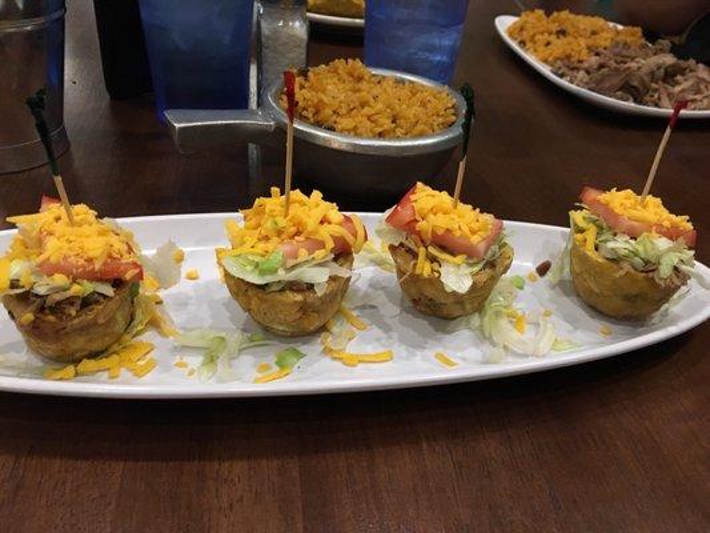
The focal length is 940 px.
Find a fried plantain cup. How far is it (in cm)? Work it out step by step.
Location: (291, 303)
Edges: (240, 305), (344, 296)
Span in pixels = √((344 - 240)² + (305 - 296)²) = 104 px
Physical span ≈ 4.9 cm
Depth = focal length × physical span / span in pixels = 940 × 4.9 / 104 = 44.3 cm
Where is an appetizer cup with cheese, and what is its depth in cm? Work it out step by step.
Location: (291, 261)
Edges: (256, 321), (325, 201)
Span in pixels = √((325 - 256)² + (321 - 201)²) = 138 px
Physical span ≈ 6.5 cm
Depth = focal length × physical span / span in pixels = 940 × 6.5 / 138 = 44.3 cm
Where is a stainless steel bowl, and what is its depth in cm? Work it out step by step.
Location: (328, 145)
Edges: (171, 127), (448, 159)
Span in pixels = √((448 - 171)² + (159 - 127)²) = 279 px
Physical span ≈ 15.7 cm
Depth = focal length × physical span / span in pixels = 940 × 15.7 / 279 = 52.9 cm
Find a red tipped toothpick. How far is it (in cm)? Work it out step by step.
Location: (289, 131)
Edges: (288, 215), (291, 71)
Span in pixels = √((291 - 288)² + (215 - 71)²) = 144 px
Physical span ≈ 6.4 cm
Depth = focal length × physical span / span in pixels = 940 × 6.4 / 144 = 41.8 cm
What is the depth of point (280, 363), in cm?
43.8
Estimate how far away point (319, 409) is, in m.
0.426
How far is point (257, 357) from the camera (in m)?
0.443
